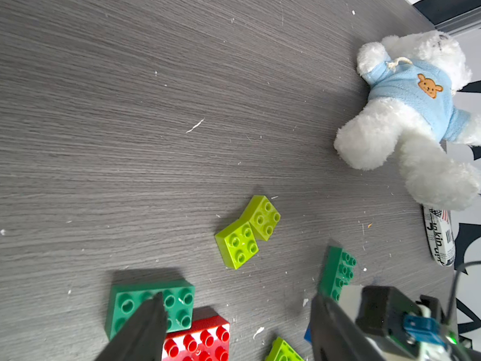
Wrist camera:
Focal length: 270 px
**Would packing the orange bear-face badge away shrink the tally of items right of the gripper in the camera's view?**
Yes

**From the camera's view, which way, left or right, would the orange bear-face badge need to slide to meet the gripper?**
Left

